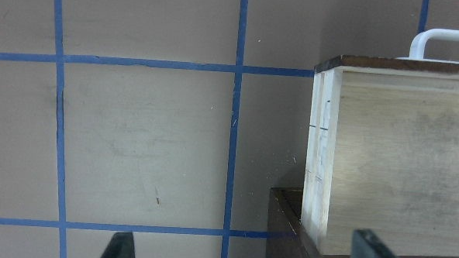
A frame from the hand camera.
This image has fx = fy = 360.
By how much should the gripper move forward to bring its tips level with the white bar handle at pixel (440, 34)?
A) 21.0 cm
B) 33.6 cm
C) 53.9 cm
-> A)
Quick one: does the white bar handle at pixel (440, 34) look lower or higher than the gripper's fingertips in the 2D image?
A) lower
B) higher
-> B)
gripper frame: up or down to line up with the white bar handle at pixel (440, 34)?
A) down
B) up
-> B)
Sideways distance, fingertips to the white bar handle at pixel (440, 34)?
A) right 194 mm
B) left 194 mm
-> A)
